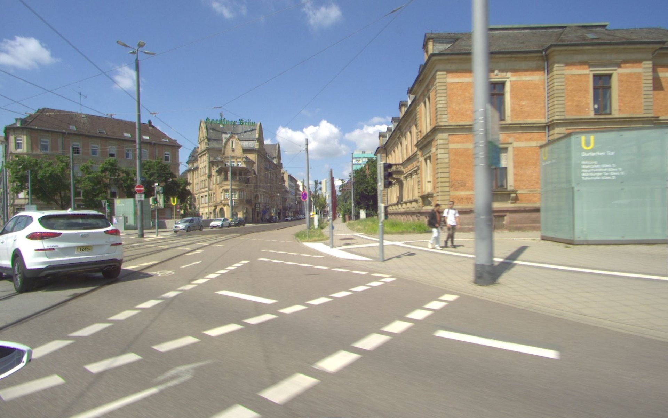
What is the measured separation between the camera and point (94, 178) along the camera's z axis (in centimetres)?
5153

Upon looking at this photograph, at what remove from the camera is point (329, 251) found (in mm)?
14585

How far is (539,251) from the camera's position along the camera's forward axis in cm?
1176

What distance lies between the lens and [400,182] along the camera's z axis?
132 feet

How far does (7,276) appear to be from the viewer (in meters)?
8.62

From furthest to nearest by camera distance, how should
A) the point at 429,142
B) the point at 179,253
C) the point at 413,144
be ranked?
the point at 413,144
the point at 429,142
the point at 179,253

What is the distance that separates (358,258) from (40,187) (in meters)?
56.3

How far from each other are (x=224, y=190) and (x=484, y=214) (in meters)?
74.3

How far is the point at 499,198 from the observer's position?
2178 cm

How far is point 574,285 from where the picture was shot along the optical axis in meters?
7.08

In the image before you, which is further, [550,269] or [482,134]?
[550,269]

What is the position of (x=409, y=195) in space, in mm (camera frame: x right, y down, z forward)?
(7737, -1928, 35115)

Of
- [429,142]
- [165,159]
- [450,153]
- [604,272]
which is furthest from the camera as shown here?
[165,159]

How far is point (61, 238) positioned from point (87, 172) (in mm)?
58236

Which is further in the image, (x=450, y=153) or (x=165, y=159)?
(x=165, y=159)

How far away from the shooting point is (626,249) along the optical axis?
11.6 metres

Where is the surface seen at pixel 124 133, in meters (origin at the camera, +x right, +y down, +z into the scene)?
(-38.75, -14.49, 63.10)

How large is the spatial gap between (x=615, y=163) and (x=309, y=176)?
1977 centimetres

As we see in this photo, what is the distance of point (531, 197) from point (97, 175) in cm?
6000

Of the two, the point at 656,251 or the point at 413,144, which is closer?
the point at 656,251

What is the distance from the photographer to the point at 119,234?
25.0 feet

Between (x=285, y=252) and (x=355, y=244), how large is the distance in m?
4.28

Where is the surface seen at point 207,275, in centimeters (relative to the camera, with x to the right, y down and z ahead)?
(-319, 146, 859)
